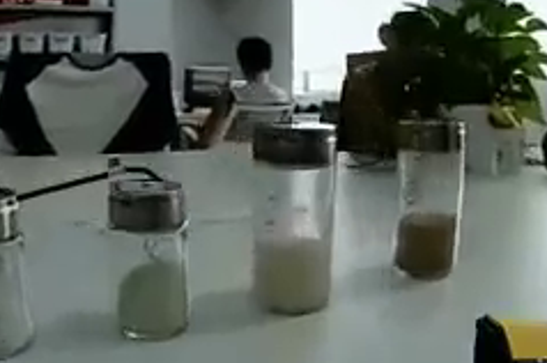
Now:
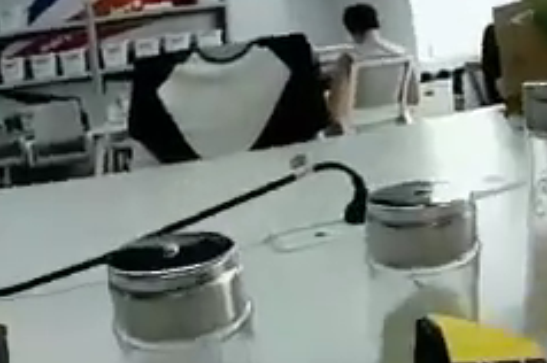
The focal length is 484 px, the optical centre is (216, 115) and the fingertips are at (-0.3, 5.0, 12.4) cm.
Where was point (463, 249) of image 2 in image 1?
[171, 224]
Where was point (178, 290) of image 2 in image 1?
out of view
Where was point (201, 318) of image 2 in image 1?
out of view
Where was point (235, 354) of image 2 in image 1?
[12, 263]
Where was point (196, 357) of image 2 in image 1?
out of view
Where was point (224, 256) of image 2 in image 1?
[7, 198]
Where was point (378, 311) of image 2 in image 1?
[119, 268]
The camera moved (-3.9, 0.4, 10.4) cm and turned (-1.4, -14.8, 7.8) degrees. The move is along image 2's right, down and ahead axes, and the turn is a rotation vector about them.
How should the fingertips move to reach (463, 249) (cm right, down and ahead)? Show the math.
Match in image 1: (171, 224)
Lens distortion: too large to triangulate
Depth ≈ 15.3 cm
Right of the camera ≈ 8.9 cm
Down from the camera ≈ 4.8 cm
From the fingertips = (right, down, depth) - fingertips = (8.9, 4.8, 15.3) - (-0.3, 5.0, 12.4) = (9.2, -0.2, 2.9) cm
Would closing now pinch that exact spot? no
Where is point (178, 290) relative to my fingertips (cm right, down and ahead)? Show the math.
Match in image 1: out of view, so can't triangulate
Depth ≈ 13.1 cm
Right of the camera ≈ -1.1 cm
Down from the camera ≈ 5.0 cm
From the fingertips = (right, down, depth) - fingertips = (-1.1, 5.0, 13.1) - (-0.3, 5.0, 12.4) = (-0.8, 0.0, 0.7) cm
Would closing now pinch that exact spot? maybe
